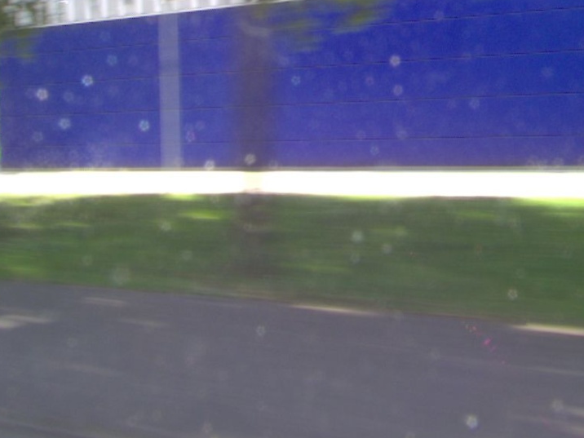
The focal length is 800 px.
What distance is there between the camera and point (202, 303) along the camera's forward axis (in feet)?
24.3

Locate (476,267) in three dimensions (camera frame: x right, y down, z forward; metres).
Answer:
(1.92, 0.47, 8.27)

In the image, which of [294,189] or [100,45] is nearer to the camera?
[294,189]

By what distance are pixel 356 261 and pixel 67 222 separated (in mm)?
5919

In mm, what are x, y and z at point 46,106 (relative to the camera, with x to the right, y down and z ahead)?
(-8522, -3798, 28139)

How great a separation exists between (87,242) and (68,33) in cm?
1850

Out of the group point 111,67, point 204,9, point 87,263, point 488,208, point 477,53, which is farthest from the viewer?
point 111,67

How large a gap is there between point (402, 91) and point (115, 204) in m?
9.88

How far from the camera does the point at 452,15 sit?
21030 mm

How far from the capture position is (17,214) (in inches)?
557

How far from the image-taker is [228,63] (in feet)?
80.2

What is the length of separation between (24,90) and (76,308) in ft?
75.5

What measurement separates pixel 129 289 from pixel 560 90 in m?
15.0

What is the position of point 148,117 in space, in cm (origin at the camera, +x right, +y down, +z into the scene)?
(-465, -317, 2608)

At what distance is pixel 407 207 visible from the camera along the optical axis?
12309 millimetres

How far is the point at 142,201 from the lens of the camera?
1485cm

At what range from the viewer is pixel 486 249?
941 centimetres

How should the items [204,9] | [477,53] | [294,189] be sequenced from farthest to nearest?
[204,9] → [477,53] → [294,189]

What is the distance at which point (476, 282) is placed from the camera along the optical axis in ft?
24.2

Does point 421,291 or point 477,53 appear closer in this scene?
point 421,291

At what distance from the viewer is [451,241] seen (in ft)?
32.6

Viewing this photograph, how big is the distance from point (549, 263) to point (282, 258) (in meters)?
2.82

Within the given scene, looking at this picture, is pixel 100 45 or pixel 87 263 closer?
pixel 87 263
